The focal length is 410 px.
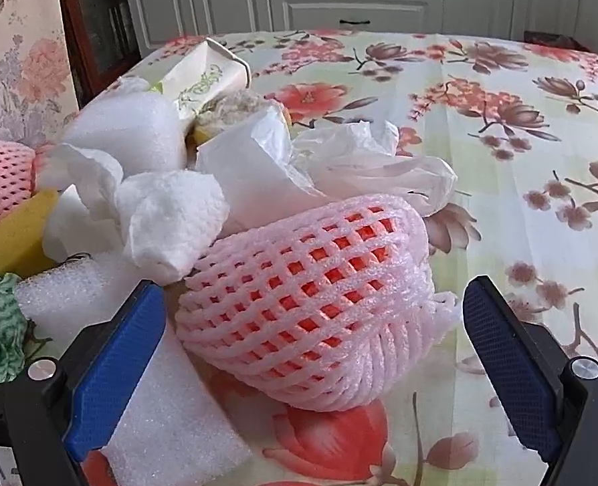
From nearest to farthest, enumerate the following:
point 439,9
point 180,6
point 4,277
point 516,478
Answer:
point 516,478 < point 4,277 < point 439,9 < point 180,6

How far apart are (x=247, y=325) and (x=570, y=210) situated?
211 millimetres

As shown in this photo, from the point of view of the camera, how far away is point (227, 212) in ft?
0.547

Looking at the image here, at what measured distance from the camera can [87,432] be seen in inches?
2.75

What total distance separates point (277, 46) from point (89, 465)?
45.3 centimetres

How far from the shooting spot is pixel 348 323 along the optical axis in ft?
0.418

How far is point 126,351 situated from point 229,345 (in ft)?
0.184

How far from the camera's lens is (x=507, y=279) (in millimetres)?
197

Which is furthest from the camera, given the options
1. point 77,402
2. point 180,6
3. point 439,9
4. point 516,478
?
point 180,6

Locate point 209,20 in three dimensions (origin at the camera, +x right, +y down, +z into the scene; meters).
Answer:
(-0.427, -1.005, 1.664)

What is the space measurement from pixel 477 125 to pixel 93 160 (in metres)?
0.271

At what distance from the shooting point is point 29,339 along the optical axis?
7.84 inches

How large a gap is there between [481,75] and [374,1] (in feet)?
4.385

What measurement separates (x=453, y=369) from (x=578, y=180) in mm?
174

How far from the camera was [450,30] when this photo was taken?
142.1 centimetres

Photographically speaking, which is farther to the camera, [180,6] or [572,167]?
[180,6]

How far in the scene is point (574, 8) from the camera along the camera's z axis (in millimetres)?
1169

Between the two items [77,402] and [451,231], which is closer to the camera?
[77,402]

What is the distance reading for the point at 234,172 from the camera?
18.8cm

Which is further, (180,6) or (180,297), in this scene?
(180,6)

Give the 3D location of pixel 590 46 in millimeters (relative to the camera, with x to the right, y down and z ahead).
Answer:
(1100, -692, 1132)

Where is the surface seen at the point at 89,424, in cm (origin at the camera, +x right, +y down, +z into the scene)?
(-4.2, 3.9, 7.1)

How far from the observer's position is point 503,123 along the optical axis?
0.962ft
